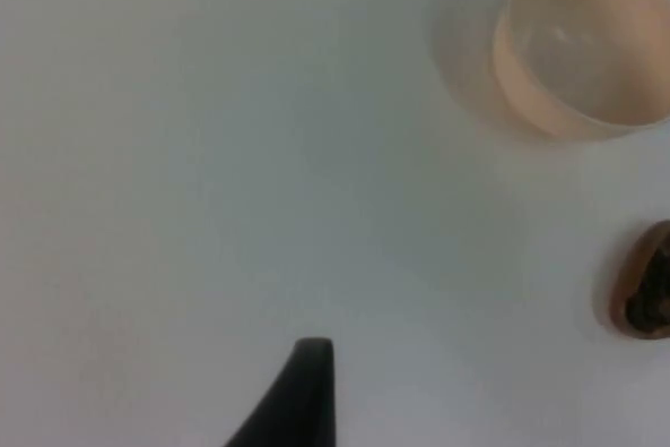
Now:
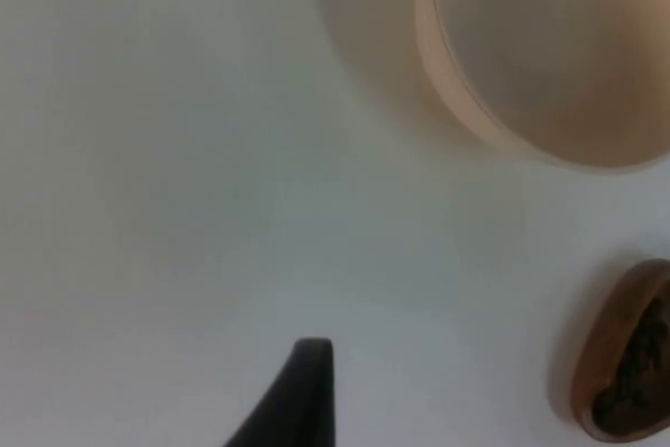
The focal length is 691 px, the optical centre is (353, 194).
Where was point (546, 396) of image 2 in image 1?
[592, 308]
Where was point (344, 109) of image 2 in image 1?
[450, 111]
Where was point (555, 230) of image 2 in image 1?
[591, 201]
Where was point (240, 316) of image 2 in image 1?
[387, 219]
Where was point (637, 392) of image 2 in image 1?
[658, 309]
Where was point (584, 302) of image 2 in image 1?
[616, 251]
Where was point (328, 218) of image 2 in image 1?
[441, 172]
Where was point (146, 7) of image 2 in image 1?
[339, 46]
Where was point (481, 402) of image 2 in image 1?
[546, 302]
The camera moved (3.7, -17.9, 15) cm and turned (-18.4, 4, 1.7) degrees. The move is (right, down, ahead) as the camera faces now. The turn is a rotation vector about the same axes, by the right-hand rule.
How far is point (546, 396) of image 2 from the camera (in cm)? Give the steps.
Same point in image 1: (592, 308)
Lens distortion: small
Corrected for the turn = (592, 308) rotated by (18.4, -4, -1.7) degrees = (539, 78)
Disparity in y = 78 - 396 = -318 px
Pixels from centre = 78 - 194 = -116 px
Depth = (focal length * move down - pixels from centre * move ahead) / disparity = (691 * (-17.9) - (-116) * 15) / (-318) = (-12368.9 - (-1740)) / (-318) = -10628.9 / (-318) = 33.4 cm
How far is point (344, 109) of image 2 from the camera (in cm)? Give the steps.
Same point in image 1: (450, 111)
Lens distortion: small
Corrected for the turn = (450, 111) rotated by (18.4, -4, -1.7) degrees = (402, -133)
Disparity in y = -133 - 109 = -242 px
Pixels from centre = -133 - 194 = -327 px
Depth = (focal length * move down - pixels from centre * move ahead) / disparity = (691 * (-17.9) - (-327) * 15) / (-242) = (-12368.9 - (-4905)) / (-242) = -7463.9 / (-242) = 30.8 cm
